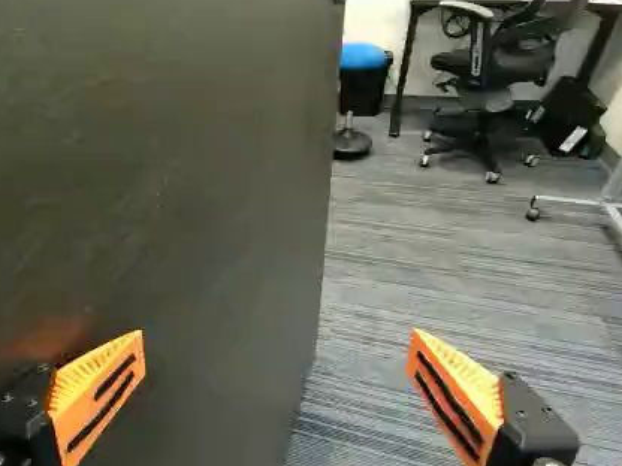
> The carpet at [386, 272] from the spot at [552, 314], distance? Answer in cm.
Looks like 58.2 cm.
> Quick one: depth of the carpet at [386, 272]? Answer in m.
Estimated at 1.490 m.
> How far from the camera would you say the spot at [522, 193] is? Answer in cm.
Looks like 202.1 cm.
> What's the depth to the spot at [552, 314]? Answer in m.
It's about 1.352 m away.
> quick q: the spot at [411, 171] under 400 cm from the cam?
yes
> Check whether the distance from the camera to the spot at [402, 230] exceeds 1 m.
yes
